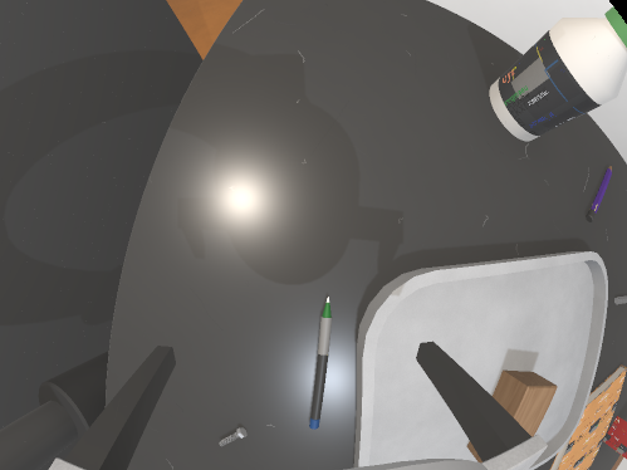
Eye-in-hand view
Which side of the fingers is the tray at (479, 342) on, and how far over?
Something like 13.8 centimeters right.
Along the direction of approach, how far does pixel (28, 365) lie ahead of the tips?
10.6 centimeters.
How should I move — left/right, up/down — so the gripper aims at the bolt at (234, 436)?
Slide 4.1 centimeters left and 10.8 centimeters down.
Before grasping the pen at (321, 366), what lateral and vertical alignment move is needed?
It needs 1.9 centimeters right and 4.3 centimeters down.
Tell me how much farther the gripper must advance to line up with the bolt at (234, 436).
Around 4.2 centimeters to go.
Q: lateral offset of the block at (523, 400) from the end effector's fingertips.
16.4 centimeters right.
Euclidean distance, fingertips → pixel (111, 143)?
approx 37.6 centimeters
